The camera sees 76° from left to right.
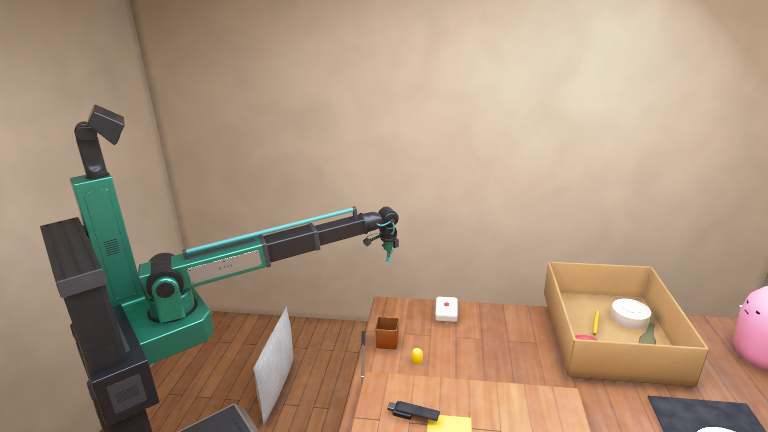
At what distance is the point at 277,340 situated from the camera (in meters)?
2.497

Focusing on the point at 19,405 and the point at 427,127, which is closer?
the point at 19,405

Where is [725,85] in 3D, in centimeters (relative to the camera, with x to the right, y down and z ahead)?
(161.0, -61.5, 231.0)

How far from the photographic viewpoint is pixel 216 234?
3047 millimetres

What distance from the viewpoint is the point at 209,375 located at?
275.5 centimetres

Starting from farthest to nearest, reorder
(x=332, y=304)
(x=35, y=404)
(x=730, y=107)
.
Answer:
(x=332, y=304), (x=730, y=107), (x=35, y=404)

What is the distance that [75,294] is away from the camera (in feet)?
4.217

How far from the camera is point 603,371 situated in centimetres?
166.0

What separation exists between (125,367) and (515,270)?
2109mm

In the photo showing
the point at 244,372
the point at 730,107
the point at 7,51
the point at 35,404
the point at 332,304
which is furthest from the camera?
the point at 332,304

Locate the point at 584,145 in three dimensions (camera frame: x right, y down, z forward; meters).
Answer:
(1.029, -0.362, 2.516)

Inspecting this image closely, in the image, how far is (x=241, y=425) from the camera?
2.122 m

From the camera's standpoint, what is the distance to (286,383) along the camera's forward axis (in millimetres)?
2687

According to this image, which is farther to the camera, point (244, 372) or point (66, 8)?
point (244, 372)

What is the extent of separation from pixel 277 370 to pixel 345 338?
64.7 centimetres

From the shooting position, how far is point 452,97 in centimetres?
250.3

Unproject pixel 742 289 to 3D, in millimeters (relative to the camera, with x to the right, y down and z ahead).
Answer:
(2000, 410, 2733)

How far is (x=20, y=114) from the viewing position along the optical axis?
1.905 metres

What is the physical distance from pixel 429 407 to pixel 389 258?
61.7 cm

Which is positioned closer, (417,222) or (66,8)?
(66,8)

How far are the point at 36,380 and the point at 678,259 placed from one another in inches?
124.87

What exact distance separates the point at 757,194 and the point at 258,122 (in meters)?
2.638

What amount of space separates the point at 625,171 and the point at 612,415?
1.423 meters
